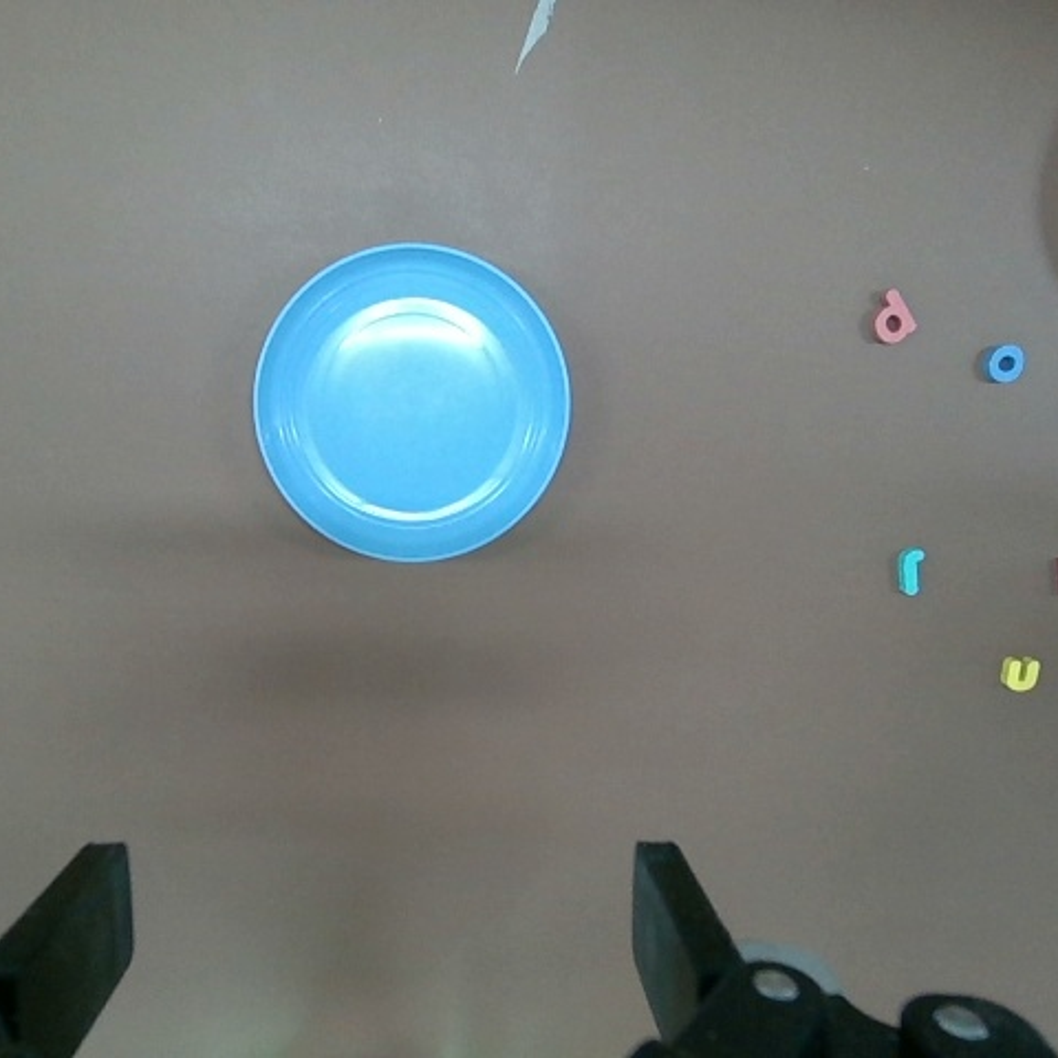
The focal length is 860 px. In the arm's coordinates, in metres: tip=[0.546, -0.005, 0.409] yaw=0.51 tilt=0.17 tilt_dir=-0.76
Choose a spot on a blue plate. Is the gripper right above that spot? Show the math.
Blue plate: at (411, 375)
Spot straight below the gripper: (390, 482)
Error right in the image ≈ 0.015 m
Error up in the image ≈ 0.068 m
Image right, in the arm's axes = (cos(yaw), sin(yaw)) = (cos(0.51), sin(0.51)) = (0.873, 0.488)
Image up, in the arm's axes = (-sin(yaw), cos(yaw)) = (-0.488, 0.873)
Move = error right * image right + error up * image up = 0.015 * (0.873, 0.488) + 0.068 * (-0.488, 0.873) = (-0.020, 0.067) m
New position = tip + move = (0.546, -0.005) + (-0.020, 0.067) = (0.526, 0.062) m
Length of the move = sqrt((-0.020)^2 + 0.067^2) = 0.070 m
Lined up (within 0.02 m)? 0.070 >= 0.02, so no
